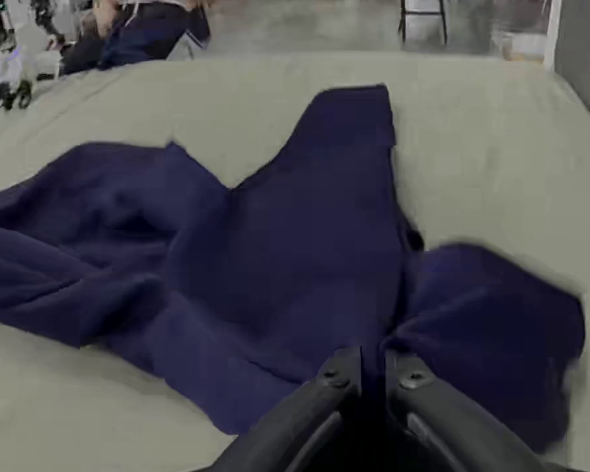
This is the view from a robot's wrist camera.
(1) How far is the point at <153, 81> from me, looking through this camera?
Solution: 830 mm
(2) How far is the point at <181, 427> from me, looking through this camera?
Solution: 233 mm
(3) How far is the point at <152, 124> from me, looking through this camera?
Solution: 614 mm
